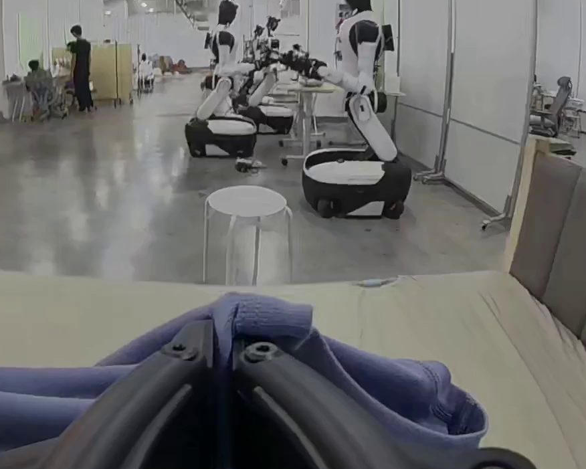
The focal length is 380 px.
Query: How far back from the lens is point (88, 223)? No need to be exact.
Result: 2.2 metres.
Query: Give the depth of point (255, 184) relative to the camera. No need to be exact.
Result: 3.1 metres.
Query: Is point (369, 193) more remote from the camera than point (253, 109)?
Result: No.
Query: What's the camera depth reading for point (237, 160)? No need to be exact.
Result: 3.6 metres.
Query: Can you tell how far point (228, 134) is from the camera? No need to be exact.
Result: 3.5 metres.
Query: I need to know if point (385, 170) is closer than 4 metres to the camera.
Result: Yes.
